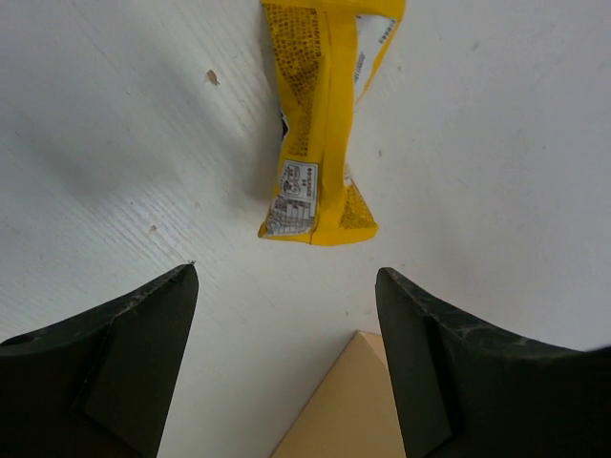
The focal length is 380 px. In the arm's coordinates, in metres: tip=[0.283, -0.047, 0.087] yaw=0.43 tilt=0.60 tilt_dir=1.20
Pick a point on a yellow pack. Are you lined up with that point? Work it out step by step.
Yellow pack: at (331, 43)
Where the gripper would land if it went straight down: (233, 210)
Error right in the image ≈ 0.039 m
Error up in the image ≈ 0.082 m
Image right, in the arm's axes = (cos(yaw), sin(yaw)) = (cos(0.43), sin(0.43)) = (0.909, 0.417)
Image up, in the arm's axes = (-sin(yaw), cos(yaw)) = (-0.417, 0.909)
Move = error right · image right + error up · image up = 0.039 · (0.909, 0.417) + 0.082 · (-0.417, 0.909) = (0.001, 0.091) m
Target = tip + move = (0.283, -0.047) + (0.001, 0.091) = (0.284, 0.044) m
Distance to move = √(0.001² + 0.091²) = 0.091 m
Lined up (within 0.02 m)? 0.091 ≥ 0.02, so no
